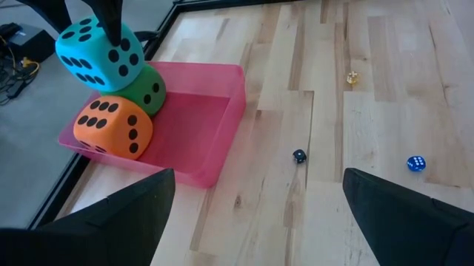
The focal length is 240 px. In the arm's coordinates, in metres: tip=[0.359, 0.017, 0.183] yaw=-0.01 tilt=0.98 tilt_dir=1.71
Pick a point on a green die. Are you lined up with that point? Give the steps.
Green die: at (145, 91)
Where the gripper would land if lowered straight down: (287, 252)
Offset right in the image: about -0.203 m
Offset up in the image: about 0.241 m
Image right, in the arm's axes = (cos(yaw), sin(yaw)) = (cos(-0.01), sin(-0.01)) = (1.000, -0.010)
Image up, in the arm's axes = (-sin(yaw), cos(yaw)) = (0.010, 1.000)
Move = offset right * image right + offset up * image up = -0.203 * (1.000, -0.010) + 0.241 * (0.010, 1.000) = (-0.201, 0.243) m
Target = tip + move = (0.359, 0.017) + (-0.201, 0.243) = (0.158, 0.260) m
Distance to move = sqrt((-0.201)^2 + 0.243^2) = 0.315 m
Lined up (within 0.02 m)? 0.315 >= 0.02, so no
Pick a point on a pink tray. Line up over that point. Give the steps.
Pink tray: at (196, 120)
Where the gripper would land if lowered straight down: (287, 252)
Offset right in the image: about -0.129 m
Offset up in the image: about 0.208 m
Image right, in the arm's axes = (cos(yaw), sin(yaw)) = (cos(-0.01), sin(-0.01)) = (1.000, -0.010)
Image up, in the arm's axes = (-sin(yaw), cos(yaw)) = (0.010, 1.000)
Move = offset right * image right + offset up * image up = -0.129 * (1.000, -0.010) + 0.208 * (0.010, 1.000) = (-0.127, 0.209) m
Target = tip + move = (0.359, 0.017) + (-0.127, 0.209) = (0.232, 0.226) m
Distance to move = sqrt((-0.127)^2 + 0.209^2) = 0.245 m
Lined up before moving (within 0.02 m)? 0.245 >= 0.02, so no
